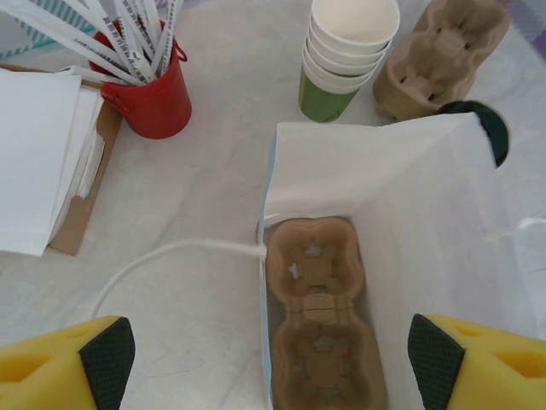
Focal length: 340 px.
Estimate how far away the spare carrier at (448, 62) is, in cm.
42.8
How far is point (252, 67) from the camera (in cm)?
50.1
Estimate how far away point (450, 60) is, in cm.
43.1
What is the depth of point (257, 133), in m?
0.470
